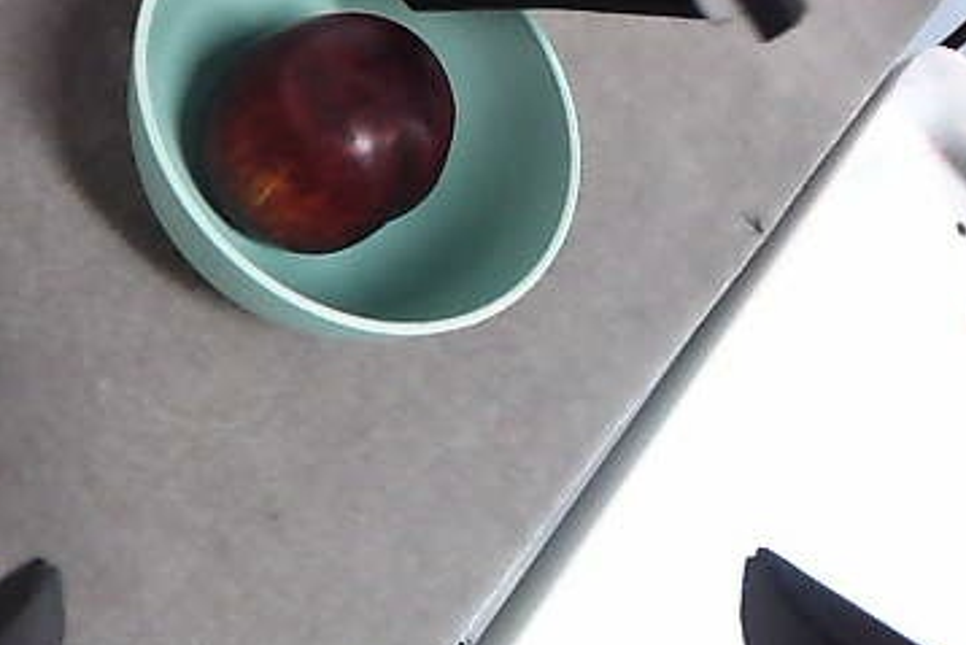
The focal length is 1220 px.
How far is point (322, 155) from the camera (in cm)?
29.1
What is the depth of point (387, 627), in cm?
31.9
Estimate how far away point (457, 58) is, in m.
0.341
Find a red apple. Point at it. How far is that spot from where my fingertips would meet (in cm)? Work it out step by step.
Where the fingertips would meet: at (416, 587), depth ≈ 12.3 cm
Red apple: at (327, 122), depth ≈ 28.9 cm
Forward = object depth - fingertip depth = 28.9 - 12.3 = 16.6 cm
Right of the fingertips ≈ -2.0 cm
Down from the fingertips ≈ -7.0 cm
Total distance = sqrt(forward^2 + right^2 + down^2) = sqrt(16.6^2 + (-2.0)^2 + (-7.0)^2) = 18.1 cm
